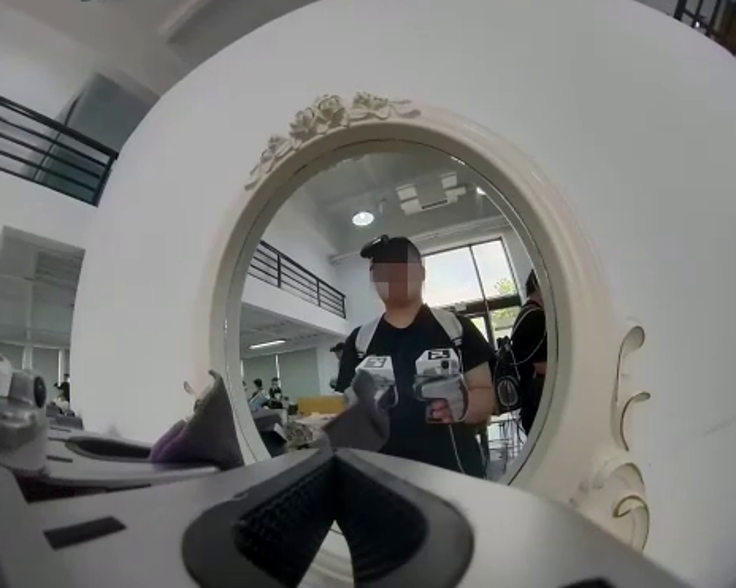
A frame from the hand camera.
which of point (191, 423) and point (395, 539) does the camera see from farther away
Point (191, 423).
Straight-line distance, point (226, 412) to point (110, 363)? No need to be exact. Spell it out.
Eighty-nine centimetres.
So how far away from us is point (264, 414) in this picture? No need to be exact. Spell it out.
Ninety-six centimetres.
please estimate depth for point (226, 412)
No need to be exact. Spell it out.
Twelve centimetres.
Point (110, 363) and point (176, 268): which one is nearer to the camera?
Point (176, 268).
